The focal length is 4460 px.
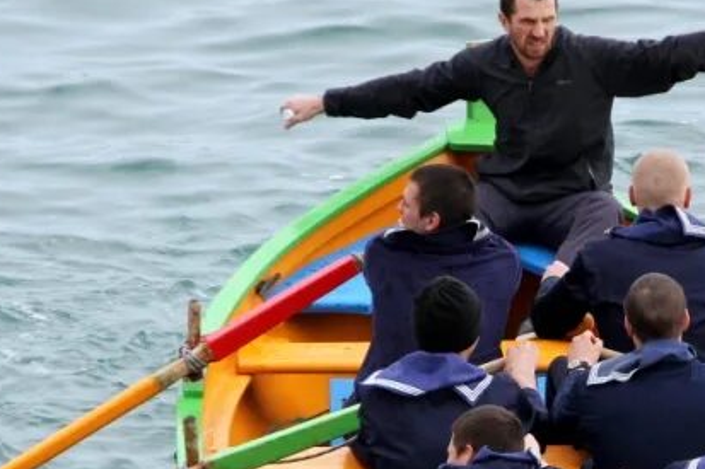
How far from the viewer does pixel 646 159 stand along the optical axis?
17.9 metres

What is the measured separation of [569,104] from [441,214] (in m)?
3.04

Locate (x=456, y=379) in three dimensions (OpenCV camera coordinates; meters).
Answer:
(0.37, 0.52, 15.85)

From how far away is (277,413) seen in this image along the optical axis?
21.1 meters

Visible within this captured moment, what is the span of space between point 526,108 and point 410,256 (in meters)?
3.06

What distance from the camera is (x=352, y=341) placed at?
71.8 feet

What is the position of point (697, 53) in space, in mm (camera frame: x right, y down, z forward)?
(1521, -798, 19696)

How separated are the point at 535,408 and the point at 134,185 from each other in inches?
569

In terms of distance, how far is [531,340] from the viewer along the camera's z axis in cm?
1858

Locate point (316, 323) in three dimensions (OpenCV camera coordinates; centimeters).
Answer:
(-17, 43, 2177)

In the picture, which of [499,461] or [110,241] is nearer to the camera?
[499,461]

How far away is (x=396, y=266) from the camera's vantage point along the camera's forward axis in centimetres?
1769

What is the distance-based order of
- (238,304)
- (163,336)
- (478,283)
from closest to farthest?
(478,283)
(238,304)
(163,336)

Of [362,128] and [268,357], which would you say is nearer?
[268,357]

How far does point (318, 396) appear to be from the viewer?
68.9 feet

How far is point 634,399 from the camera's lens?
51.4 feet

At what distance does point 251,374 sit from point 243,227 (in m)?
8.67

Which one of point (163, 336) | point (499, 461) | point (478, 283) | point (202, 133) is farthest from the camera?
point (202, 133)

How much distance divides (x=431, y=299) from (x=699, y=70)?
168 inches

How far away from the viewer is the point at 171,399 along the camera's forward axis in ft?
81.6

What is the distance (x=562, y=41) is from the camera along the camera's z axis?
20.3 m

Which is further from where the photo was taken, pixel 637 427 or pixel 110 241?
pixel 110 241

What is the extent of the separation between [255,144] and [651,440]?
16.5 metres
